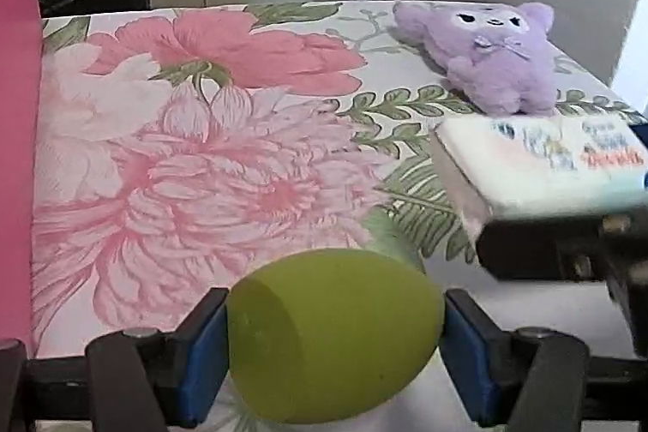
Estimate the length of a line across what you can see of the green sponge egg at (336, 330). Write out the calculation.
Physical size ≈ 3.7 cm
Endpoints: (333, 248), (340, 419)
Apparent size = sqrt((340 - 333)^2 + (419 - 248)^2) = 171 px
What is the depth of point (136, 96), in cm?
33.0
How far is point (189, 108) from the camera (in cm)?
32.5
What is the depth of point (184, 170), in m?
0.284
